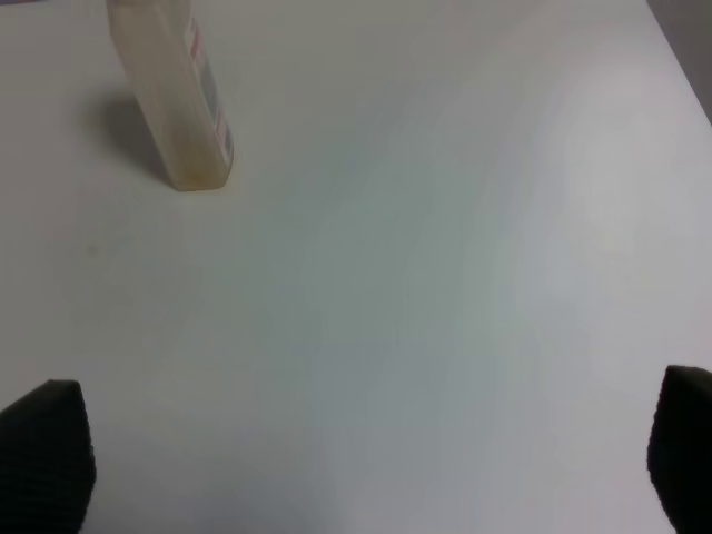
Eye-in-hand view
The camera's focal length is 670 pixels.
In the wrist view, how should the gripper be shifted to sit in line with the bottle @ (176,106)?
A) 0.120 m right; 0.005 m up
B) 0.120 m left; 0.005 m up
B
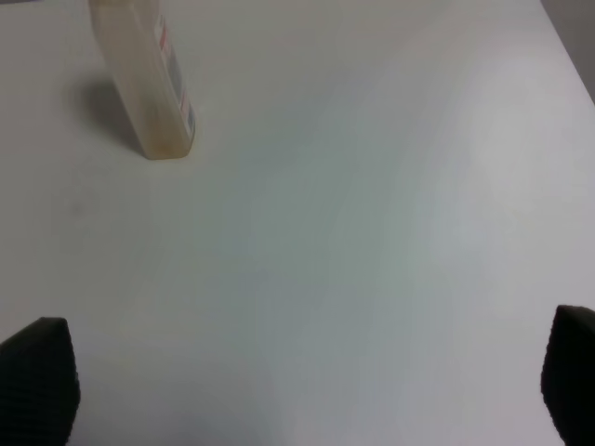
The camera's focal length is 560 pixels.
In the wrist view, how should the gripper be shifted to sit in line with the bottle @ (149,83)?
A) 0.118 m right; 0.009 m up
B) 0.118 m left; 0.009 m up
B
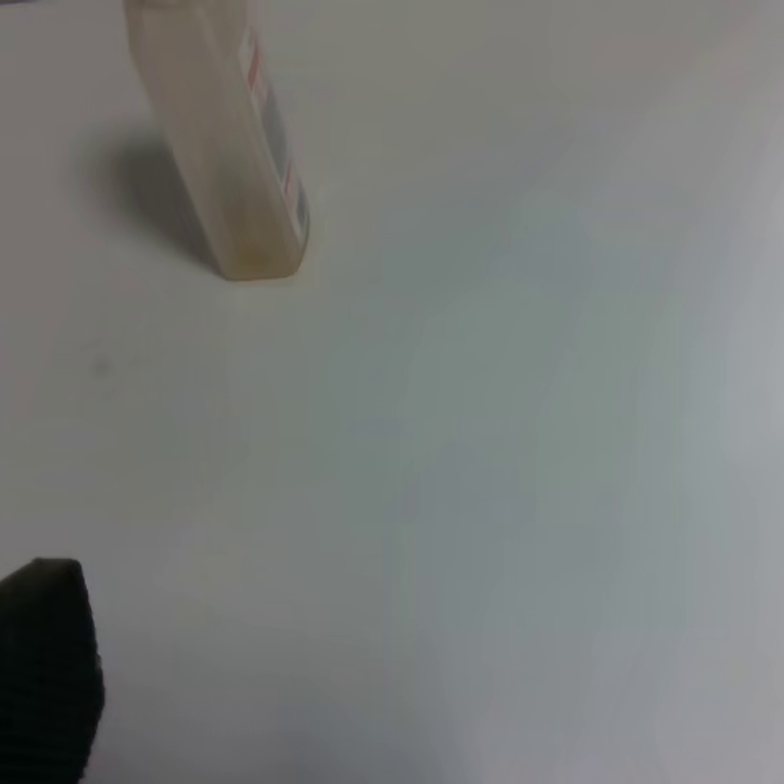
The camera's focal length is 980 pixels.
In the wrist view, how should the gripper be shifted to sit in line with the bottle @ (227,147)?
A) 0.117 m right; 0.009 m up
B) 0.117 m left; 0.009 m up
B
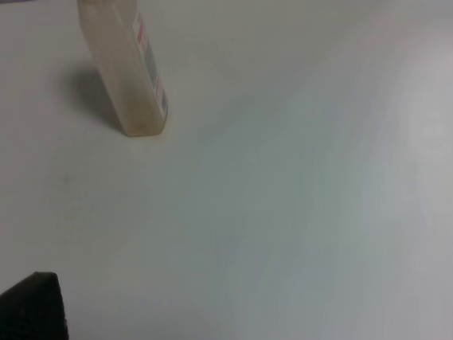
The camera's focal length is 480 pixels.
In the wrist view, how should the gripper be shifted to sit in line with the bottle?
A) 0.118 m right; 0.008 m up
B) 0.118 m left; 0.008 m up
B
